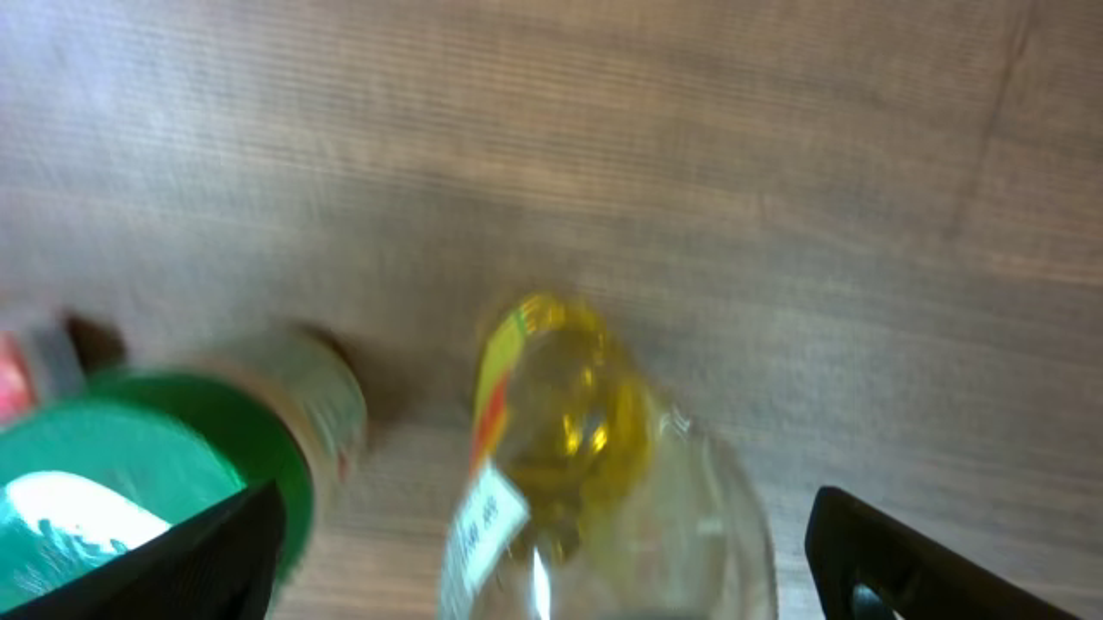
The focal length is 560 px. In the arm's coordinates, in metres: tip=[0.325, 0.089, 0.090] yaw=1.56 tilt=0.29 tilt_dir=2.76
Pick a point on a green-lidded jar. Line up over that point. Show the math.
Green-lidded jar: pixel (204, 424)
Spot straight below the gripper: (514, 361)
Gap right in the picture ≈ -0.066 m
Gap up in the picture ≈ 0.008 m, ignoring height (the point only appears below the landing spot because of the viewpoint)
Picture right, in the arm's axes = (cos(yaw), sin(yaw)) = (cos(1.56), sin(1.56)) = (0.011, 1.000)
Picture up, in the arm's axes = (-sin(yaw), cos(yaw)) = (-1.000, 0.011)
Move = gap right × picture right + gap up × picture up = -0.066 × (0.011, 1.000) + 0.008 × (-1.000, 0.011) = (-0.009, -0.066) m
Goal = tip + move = (0.325, 0.089) + (-0.009, -0.066) = (0.316, 0.023) m
Distance to move = √((-0.009)² + (-0.066)²) = 0.067 m
Lined up before the move (within 0.02 m)? 0.067 ≥ 0.02, so no
